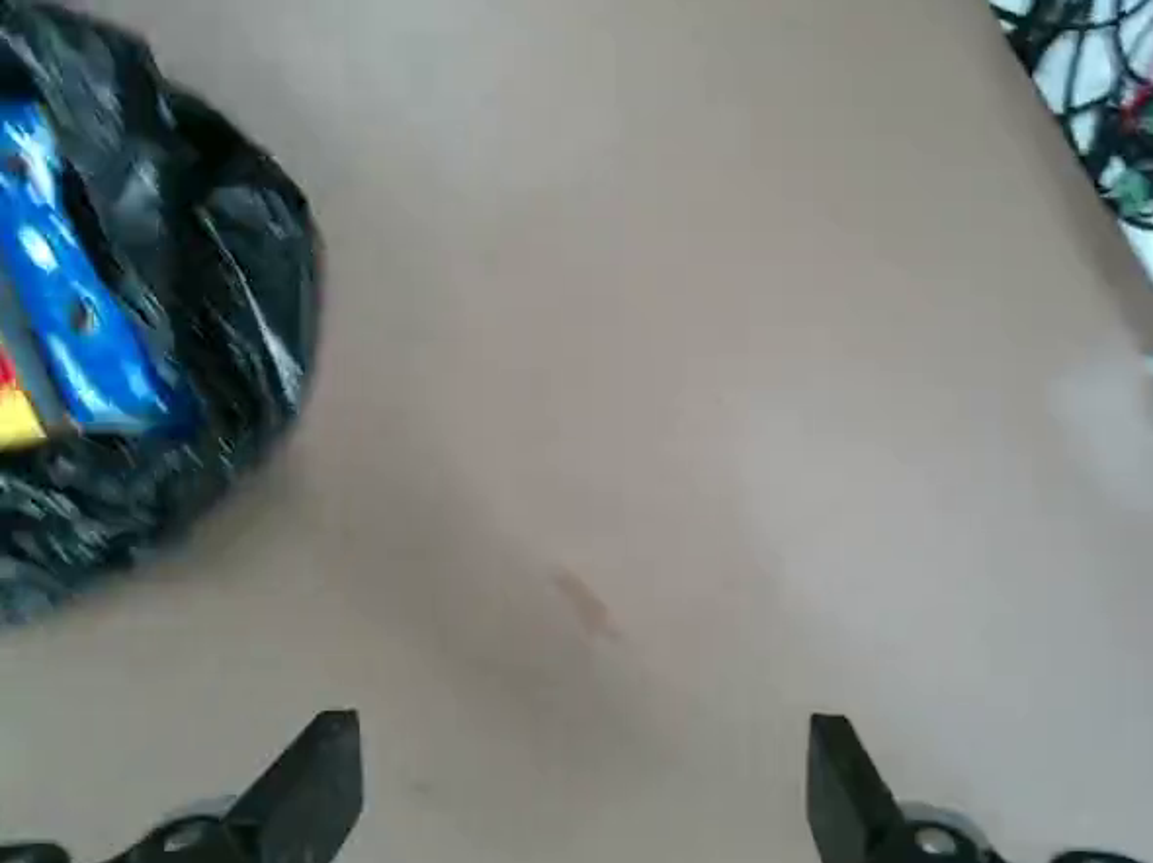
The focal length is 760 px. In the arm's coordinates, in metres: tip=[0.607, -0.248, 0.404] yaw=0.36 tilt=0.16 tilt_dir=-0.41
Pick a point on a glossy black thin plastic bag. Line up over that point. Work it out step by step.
Glossy black thin plastic bag: pixel (192, 223)
Spot straight below the gripper: (563, 419)
Offset right in the image ≈ -0.213 m
Offset up in the image ≈ 0.130 m
Image right, in the arm's axes = (cos(yaw), sin(yaw)) = (cos(0.36), sin(0.36)) = (0.936, 0.352)
Image up, in the arm's axes = (-sin(yaw), cos(yaw)) = (-0.352, 0.936)
Move = offset right × image right + offset up × image up = -0.213 × (0.936, 0.352) + 0.130 × (-0.352, 0.936) = (-0.245, 0.047) m
Goal = tip + move = (0.607, -0.248) + (-0.245, 0.047) = (0.362, -0.201) m
Length of the move = √((-0.245)² + 0.047²) = 0.249 m
Lined up to begin with (within 0.02 m)? 0.249 ≥ 0.02, so no
